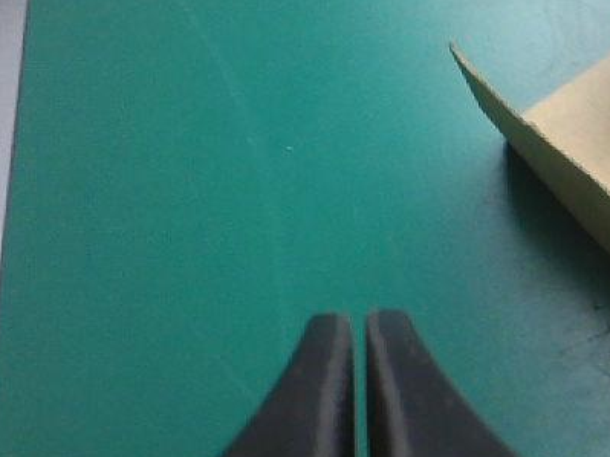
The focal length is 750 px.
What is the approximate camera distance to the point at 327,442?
8.2cm

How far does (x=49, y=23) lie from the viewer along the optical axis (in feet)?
2.01

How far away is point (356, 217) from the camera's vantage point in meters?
0.43

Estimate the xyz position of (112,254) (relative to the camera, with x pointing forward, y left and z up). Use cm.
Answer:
(49.3, 12.2, -1.6)

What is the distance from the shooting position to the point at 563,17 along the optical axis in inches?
16.75

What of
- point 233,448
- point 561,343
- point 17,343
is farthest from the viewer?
point 17,343

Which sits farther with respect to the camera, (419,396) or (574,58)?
(574,58)

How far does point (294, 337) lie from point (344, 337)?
0.31 metres

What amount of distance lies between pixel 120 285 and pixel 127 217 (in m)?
0.05

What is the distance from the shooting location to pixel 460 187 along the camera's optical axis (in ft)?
1.35

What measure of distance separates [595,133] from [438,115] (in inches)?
3.52

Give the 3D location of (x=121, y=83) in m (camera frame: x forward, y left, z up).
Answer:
(0.552, 0.133, 0.106)

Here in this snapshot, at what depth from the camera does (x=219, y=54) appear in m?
0.53

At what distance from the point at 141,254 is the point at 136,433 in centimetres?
10.8

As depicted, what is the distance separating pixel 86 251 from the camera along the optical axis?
50.3 cm

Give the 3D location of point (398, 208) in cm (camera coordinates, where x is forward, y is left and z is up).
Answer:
(42.3, -5.2, 1.1)

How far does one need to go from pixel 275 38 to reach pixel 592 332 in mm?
282

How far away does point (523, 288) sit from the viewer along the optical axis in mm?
377

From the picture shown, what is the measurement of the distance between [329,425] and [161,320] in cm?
38.4

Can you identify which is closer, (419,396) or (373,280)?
(419,396)

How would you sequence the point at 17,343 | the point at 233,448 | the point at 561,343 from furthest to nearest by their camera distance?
the point at 17,343
the point at 561,343
the point at 233,448

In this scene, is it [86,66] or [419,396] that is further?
[86,66]

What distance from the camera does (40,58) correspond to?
0.60 m
